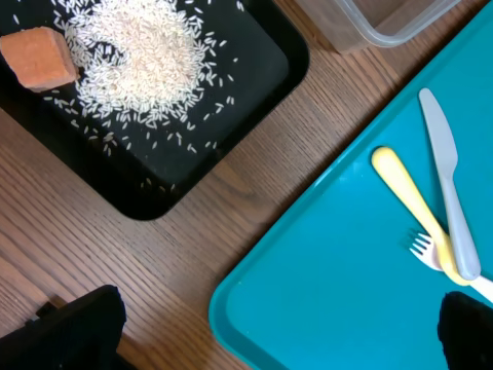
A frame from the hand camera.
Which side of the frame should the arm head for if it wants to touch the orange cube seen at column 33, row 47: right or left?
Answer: left
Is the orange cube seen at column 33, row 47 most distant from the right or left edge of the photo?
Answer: right
